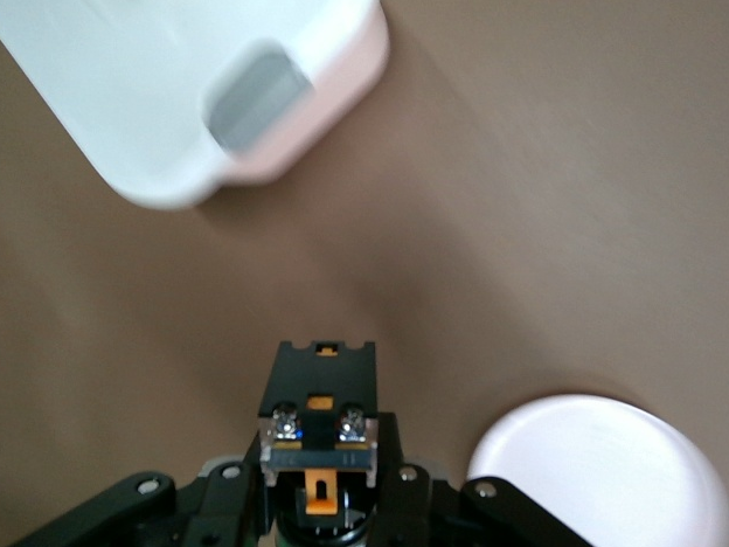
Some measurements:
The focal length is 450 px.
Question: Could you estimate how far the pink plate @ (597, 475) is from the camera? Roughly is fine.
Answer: 0.38m

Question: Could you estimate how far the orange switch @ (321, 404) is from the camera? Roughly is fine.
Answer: 0.11m

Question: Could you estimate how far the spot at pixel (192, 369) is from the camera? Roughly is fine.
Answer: 0.48m

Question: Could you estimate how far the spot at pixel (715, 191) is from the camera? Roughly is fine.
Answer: 0.33m

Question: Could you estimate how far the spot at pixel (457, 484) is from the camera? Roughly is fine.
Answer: 0.42m

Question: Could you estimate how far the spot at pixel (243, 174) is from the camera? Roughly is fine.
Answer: 0.36m

